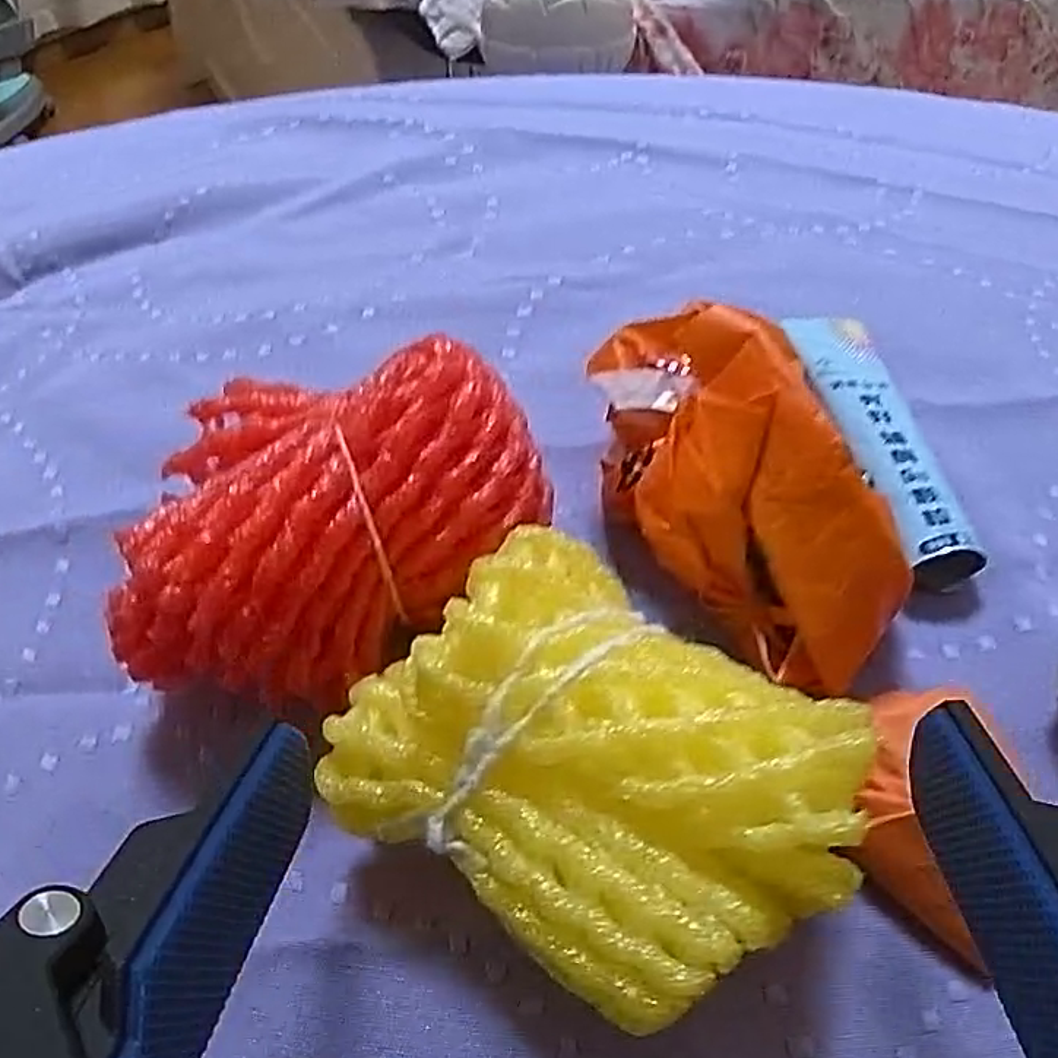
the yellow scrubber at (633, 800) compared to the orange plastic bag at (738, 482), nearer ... The yellow scrubber
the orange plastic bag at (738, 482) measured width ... 37 mm
